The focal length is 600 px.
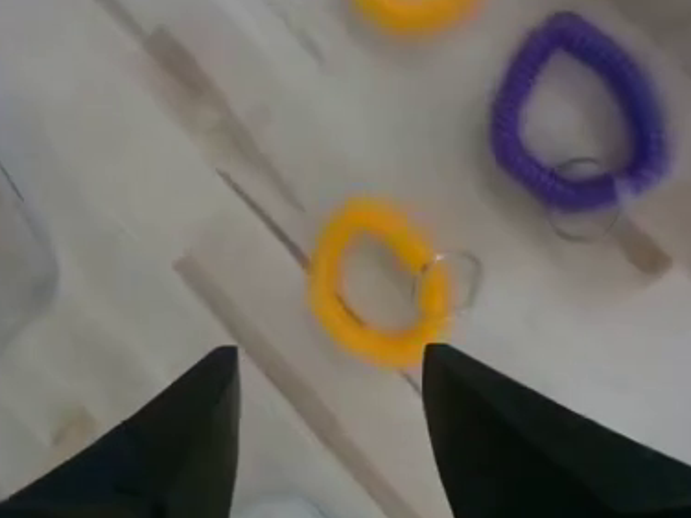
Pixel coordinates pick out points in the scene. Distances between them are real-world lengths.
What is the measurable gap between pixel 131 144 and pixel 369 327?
0.382ft

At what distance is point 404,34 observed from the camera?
190 mm

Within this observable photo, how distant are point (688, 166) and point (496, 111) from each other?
0.175 feet

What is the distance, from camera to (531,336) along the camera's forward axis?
7.70 inches

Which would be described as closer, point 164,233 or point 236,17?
point 236,17

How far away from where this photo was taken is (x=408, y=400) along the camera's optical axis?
214mm

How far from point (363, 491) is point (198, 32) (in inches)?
7.08

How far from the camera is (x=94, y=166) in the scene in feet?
0.781

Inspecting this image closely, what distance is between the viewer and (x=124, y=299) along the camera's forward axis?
247 mm

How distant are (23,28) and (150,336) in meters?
0.138

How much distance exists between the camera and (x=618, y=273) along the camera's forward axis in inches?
7.25

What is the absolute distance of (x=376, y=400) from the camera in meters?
0.218

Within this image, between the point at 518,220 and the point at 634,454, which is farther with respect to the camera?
the point at 518,220

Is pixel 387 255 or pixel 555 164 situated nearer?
pixel 555 164

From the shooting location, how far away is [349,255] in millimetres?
210

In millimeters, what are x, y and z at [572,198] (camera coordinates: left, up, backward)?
(-64, 17, -179)

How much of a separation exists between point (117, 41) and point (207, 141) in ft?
0.176

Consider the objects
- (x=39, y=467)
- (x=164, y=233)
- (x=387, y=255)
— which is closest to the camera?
(x=387, y=255)

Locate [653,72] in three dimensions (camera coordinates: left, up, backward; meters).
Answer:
(-0.083, 0.050, -0.172)

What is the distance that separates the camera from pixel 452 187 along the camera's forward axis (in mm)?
195

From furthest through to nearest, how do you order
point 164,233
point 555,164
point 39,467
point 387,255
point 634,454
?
point 39,467 > point 164,233 > point 387,255 > point 555,164 > point 634,454

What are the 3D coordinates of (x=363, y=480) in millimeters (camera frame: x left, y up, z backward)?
(-7, -84, -226)

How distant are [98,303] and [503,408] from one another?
0.702 ft
